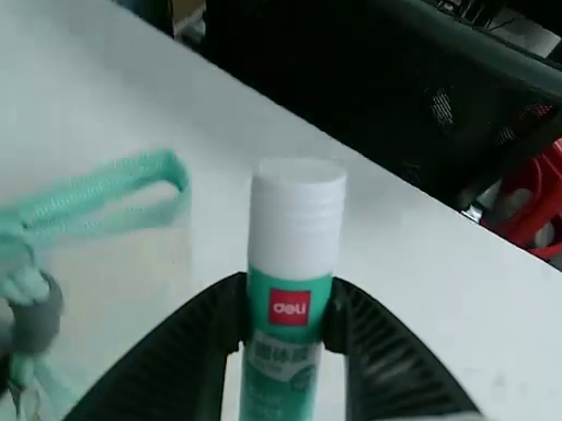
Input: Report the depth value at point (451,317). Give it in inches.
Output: around 17.9 inches
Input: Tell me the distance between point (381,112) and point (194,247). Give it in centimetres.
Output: around 30.2 centimetres
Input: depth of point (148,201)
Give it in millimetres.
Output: around 457 millimetres
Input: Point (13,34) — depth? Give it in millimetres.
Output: around 543 millimetres
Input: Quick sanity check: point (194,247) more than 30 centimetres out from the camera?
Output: yes
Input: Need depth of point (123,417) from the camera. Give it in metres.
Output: around 0.082 metres
